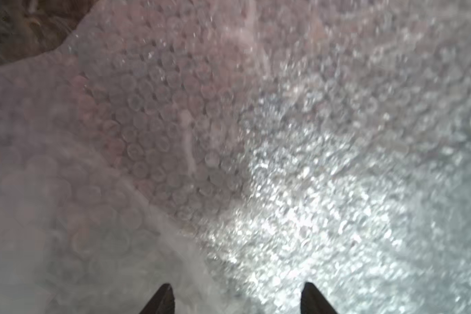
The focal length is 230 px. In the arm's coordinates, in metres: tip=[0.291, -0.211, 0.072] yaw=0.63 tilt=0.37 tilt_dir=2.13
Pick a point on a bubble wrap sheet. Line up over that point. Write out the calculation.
Bubble wrap sheet: at (329, 118)
Going straight down, the gripper lands at: (234, 237)
Offset right in the image ≈ 0.059 m
Offset up in the image ≈ 0.073 m
Image right, in the arm's axes = (cos(yaw), sin(yaw)) = (cos(0.63), sin(0.63)) = (0.808, 0.589)
Image up, in the arm's axes = (-sin(yaw), cos(yaw)) = (-0.589, 0.808)
Move = offset right × image right + offset up × image up = 0.059 × (0.808, 0.589) + 0.073 × (-0.589, 0.808) = (0.005, 0.094) m
New position = tip + move = (0.291, -0.211) + (0.005, 0.094) = (0.296, -0.117) m
Length of the move = √(0.005² + 0.094²) = 0.094 m
Already lined up (within 0.02 m)? 0.094 ≥ 0.02, so no
